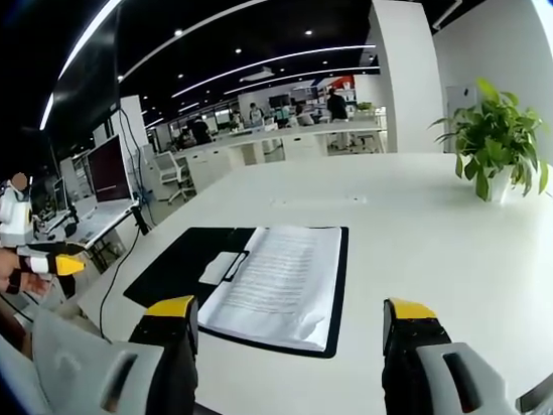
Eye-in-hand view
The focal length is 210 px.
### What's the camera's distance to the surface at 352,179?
75.7 cm.

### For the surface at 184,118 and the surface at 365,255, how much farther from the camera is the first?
473.6 cm behind.

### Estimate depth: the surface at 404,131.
224.4 cm, roughly.

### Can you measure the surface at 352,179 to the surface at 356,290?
It comes to 52.9 cm.

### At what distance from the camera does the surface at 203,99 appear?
The surface at 203,99 sits about 515.9 cm away.

